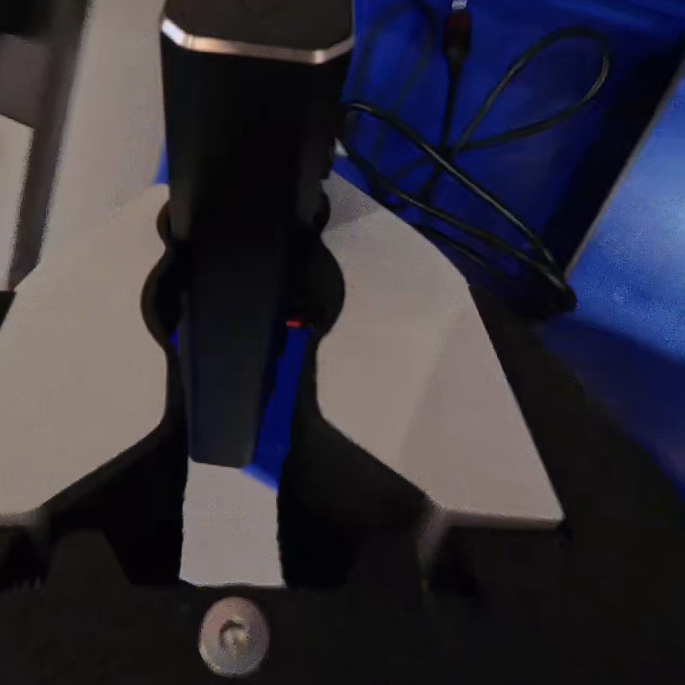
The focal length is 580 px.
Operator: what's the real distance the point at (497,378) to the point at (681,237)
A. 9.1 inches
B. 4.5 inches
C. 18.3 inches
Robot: A.
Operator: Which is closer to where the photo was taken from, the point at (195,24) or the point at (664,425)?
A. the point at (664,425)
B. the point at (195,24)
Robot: B.
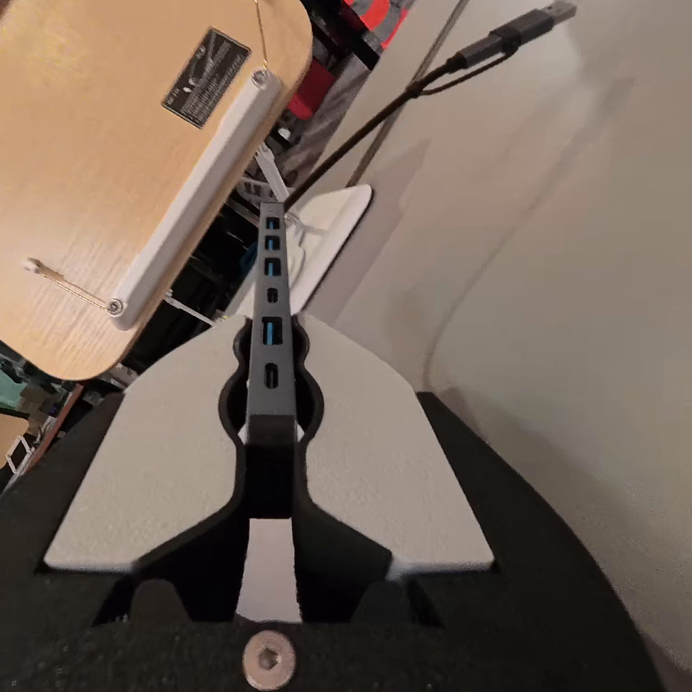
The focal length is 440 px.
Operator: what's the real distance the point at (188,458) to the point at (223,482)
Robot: 0.3 inches
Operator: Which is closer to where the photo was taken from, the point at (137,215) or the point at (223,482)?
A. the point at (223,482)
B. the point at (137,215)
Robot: A.
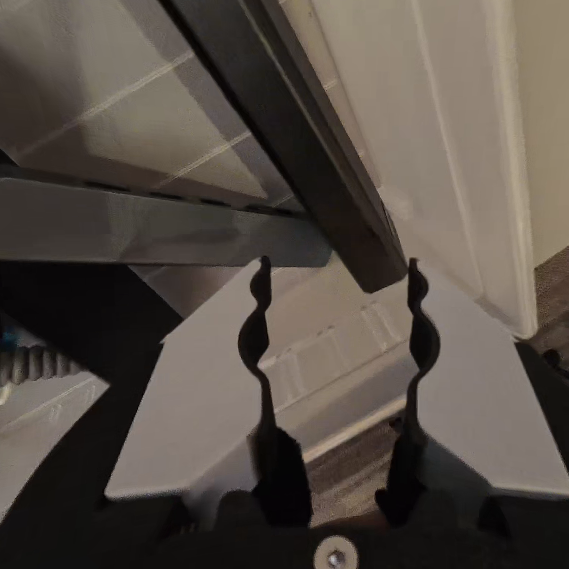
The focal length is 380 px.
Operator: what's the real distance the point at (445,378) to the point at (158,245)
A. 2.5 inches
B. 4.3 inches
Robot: B.
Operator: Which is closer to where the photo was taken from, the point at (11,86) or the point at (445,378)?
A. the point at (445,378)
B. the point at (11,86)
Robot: A.
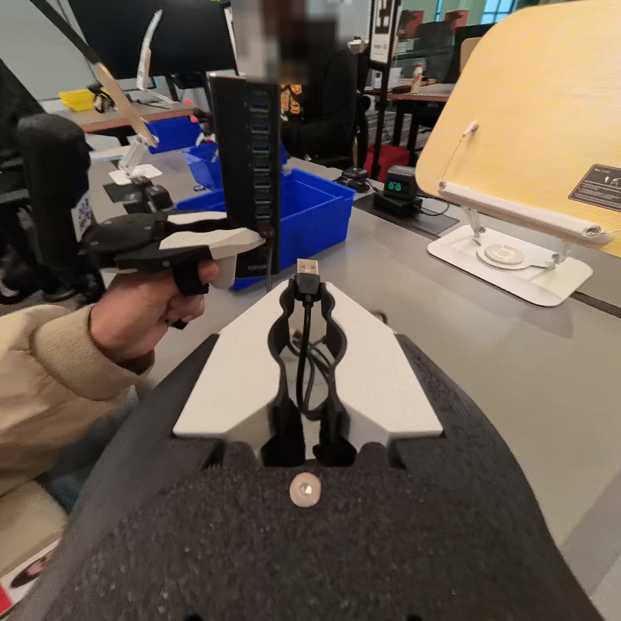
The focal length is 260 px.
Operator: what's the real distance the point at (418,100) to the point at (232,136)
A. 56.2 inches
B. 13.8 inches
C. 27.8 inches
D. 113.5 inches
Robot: D.
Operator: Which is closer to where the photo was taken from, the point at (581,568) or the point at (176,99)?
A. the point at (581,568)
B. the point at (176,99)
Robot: A.
